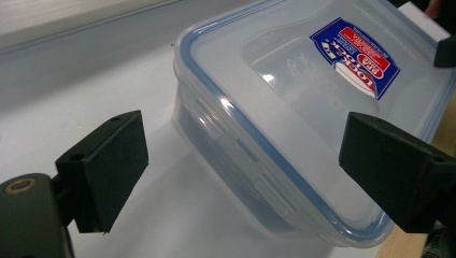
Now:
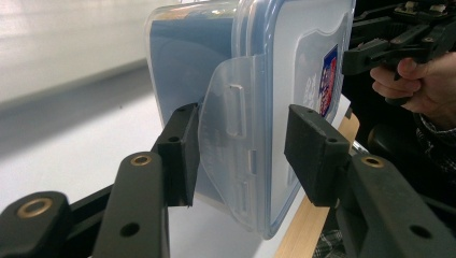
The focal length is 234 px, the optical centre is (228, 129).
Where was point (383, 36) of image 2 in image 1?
out of view
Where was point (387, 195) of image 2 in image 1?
on the gripper
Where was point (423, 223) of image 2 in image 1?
on the gripper
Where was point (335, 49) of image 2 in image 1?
moved
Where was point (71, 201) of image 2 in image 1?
hidden
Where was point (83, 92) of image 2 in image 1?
[124, 23]
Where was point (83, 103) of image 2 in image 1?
[124, 36]
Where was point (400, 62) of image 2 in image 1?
out of view
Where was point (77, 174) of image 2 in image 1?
hidden
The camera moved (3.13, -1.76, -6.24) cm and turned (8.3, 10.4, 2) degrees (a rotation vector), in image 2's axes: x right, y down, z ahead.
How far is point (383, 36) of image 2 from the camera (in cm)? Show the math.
Match in image 1: out of view, so can't triangulate
Depth ≈ 25.0 cm
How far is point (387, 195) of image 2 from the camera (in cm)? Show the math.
Match in image 1: it moves with the camera, so can't triangulate
Depth ≈ 6.0 cm
